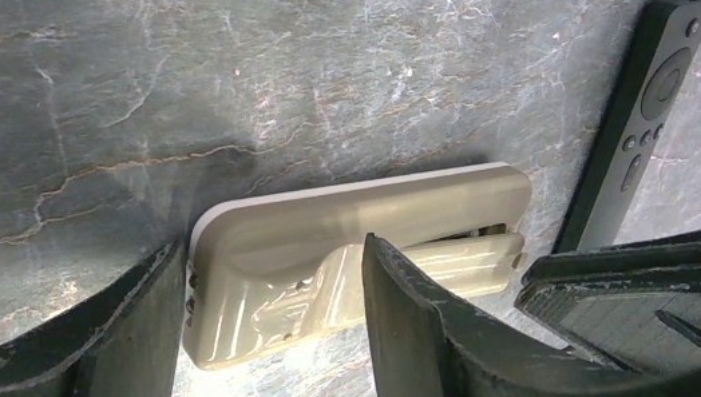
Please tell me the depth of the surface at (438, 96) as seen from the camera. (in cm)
18.4
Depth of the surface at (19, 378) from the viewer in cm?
6.2
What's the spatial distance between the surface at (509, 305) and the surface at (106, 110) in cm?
24.0
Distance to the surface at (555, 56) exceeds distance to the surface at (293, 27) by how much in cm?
8.0
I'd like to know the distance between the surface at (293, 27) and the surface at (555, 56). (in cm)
11.9
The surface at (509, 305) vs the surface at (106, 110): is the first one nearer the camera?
nope
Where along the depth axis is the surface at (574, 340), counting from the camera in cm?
18.9
